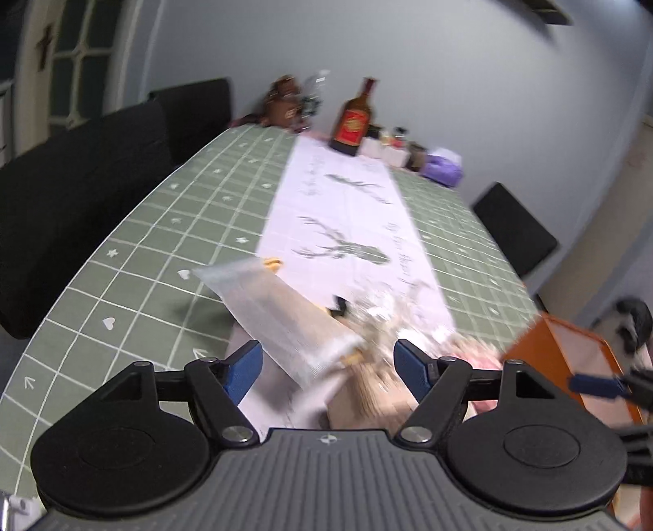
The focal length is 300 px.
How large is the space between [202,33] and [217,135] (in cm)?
47.5

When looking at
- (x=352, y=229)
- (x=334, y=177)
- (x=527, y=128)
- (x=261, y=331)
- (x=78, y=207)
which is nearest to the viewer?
(x=261, y=331)

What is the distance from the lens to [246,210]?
18.19 inches

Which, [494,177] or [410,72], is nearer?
[410,72]

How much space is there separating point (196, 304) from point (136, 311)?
65 millimetres

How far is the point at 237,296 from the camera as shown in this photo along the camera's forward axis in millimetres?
260

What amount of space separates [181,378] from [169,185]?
451 mm

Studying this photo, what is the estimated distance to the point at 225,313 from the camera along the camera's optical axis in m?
0.30

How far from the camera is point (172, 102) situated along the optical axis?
0.47m

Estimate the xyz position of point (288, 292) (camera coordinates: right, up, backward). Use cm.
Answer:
(-3.8, -1.9, -29.3)

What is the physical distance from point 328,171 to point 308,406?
0.58 m

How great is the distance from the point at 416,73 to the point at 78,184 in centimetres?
101.4

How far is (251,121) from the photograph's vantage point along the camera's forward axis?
0.83 meters

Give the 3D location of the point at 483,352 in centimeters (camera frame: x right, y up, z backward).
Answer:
(18.9, -9.6, -32.9)

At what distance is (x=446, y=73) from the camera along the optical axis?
0.84 meters

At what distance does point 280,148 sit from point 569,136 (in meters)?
1.23

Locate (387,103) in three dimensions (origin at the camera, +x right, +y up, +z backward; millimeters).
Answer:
(203, 583, -920)

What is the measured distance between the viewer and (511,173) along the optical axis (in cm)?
106.3

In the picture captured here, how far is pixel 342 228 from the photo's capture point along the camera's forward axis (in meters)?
0.52

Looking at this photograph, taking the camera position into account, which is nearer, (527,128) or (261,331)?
(261,331)

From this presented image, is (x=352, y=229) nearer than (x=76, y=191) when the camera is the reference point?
No

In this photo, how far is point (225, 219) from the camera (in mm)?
423

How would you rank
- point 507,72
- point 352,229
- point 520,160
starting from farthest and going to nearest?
point 520,160, point 507,72, point 352,229
